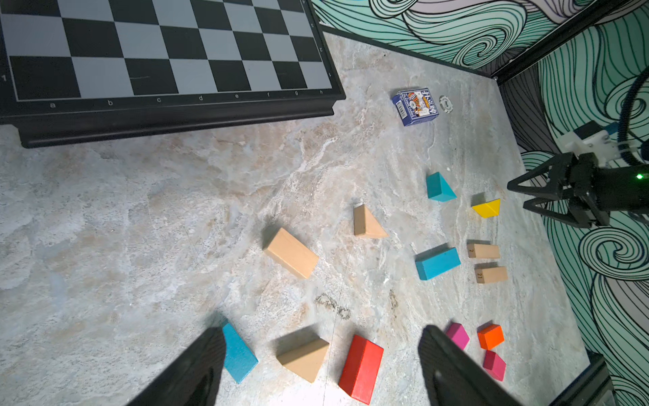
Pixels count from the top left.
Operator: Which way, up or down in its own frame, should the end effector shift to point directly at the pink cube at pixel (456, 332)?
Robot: down
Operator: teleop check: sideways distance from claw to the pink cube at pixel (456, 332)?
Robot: right by 21.5 cm
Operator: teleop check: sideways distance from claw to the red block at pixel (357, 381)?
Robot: right by 4.3 cm
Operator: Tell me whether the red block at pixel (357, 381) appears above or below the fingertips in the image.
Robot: below
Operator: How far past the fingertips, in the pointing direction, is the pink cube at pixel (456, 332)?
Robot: 17.4 cm
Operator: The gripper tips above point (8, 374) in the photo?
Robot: yes
